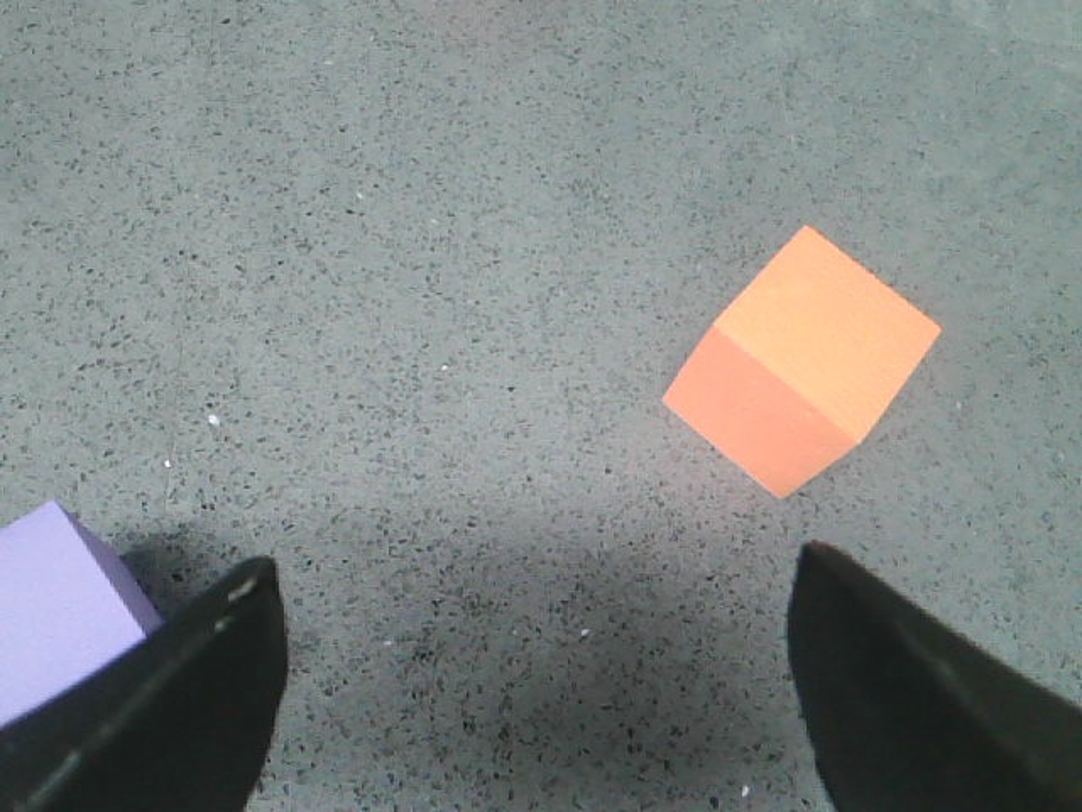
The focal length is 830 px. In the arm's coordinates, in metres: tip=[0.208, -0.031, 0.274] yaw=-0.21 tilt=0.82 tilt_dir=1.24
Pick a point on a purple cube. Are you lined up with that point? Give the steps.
Purple cube: pixel (60, 611)
Going straight down, the gripper lands at: (487, 719)
Offset right in the picture ≈ -0.109 m
Offset up in the picture ≈ 0.020 m
Picture right, in the arm's axes = (cos(yaw), sin(yaw)) = (cos(-0.21), sin(-0.21)) = (0.978, -0.208)
Picture up, in the arm's axes = (-sin(yaw), cos(yaw)) = (0.208, 0.978)
Move = offset right × picture right + offset up × picture up = -0.109 × (0.978, -0.208) + 0.020 × (0.208, 0.978) = (-0.102, 0.042) m
Goal = tip + move = (0.208, -0.031) + (-0.102, 0.042) = (0.106, 0.011) m
Distance to move = √((-0.102)² + 0.042²) = 0.110 m
Lined up (within 0.02 m)? 0.110 ≥ 0.02, so no
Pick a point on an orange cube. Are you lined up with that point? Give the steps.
Orange cube: pixel (803, 359)
Going straight down, the gripper lands at: (487, 719)
Offset right in the picture ≈ 0.099 m
Offset up in the picture ≈ 0.105 m
Picture right, in the arm's axes = (cos(yaw), sin(yaw)) = (cos(-0.21), sin(-0.21)) = (0.978, -0.208)
Picture up, in the arm's axes = (-sin(yaw), cos(yaw)) = (0.208, 0.978)
Move = offset right × picture right + offset up × picture up = 0.099 × (0.978, -0.208) + 0.105 × (0.208, 0.978) = (0.119, 0.082) m
Goal = tip + move = (0.208, -0.031) + (0.119, 0.082) = (0.327, 0.051) m
Distance to move = √(0.119² + 0.082²) = 0.145 m
Lined up (within 0.02 m)? 0.145 ≥ 0.02, so no
